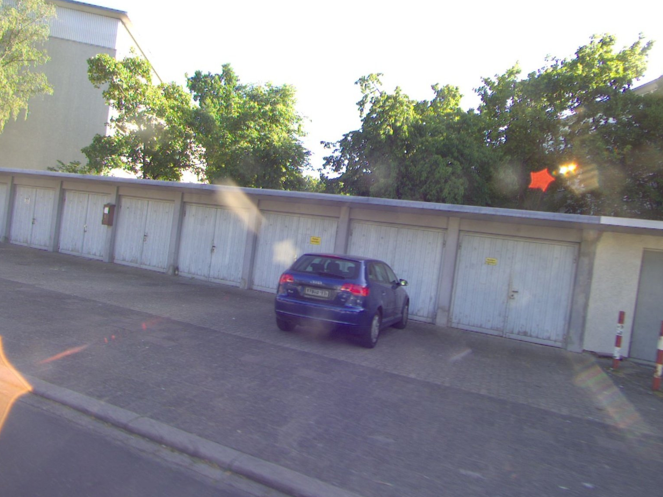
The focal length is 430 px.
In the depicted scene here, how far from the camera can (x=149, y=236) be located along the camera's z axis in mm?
14179

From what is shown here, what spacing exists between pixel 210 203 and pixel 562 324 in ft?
32.7

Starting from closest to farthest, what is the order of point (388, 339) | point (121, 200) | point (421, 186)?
point (388, 339), point (121, 200), point (421, 186)

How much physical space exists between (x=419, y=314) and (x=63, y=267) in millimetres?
10431

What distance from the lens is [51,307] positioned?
6.98 meters

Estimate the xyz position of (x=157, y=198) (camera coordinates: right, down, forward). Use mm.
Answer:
(-5658, -1568, 14023)

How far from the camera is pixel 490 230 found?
32.6 ft

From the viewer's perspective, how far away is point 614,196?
2148 cm

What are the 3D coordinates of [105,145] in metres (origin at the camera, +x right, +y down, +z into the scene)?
(-11.08, -4.88, 21.28)

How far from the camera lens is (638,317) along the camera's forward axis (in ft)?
29.0

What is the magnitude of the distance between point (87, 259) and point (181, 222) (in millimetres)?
4362

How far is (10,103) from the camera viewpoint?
86.2 feet

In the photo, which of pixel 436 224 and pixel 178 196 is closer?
pixel 436 224

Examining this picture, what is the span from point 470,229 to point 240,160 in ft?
57.3

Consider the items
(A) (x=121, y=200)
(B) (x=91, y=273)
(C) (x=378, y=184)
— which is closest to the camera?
(B) (x=91, y=273)

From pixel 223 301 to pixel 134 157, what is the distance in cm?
1463

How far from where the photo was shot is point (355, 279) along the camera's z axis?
6.65 m

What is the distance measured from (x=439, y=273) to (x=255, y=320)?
472 cm

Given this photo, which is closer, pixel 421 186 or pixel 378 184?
pixel 421 186

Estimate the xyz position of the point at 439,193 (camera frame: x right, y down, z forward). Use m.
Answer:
(4.85, -2.39, 19.29)

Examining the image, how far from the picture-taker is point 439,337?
29.8ft

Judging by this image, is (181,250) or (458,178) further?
(458,178)

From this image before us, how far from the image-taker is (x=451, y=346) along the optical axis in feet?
27.0
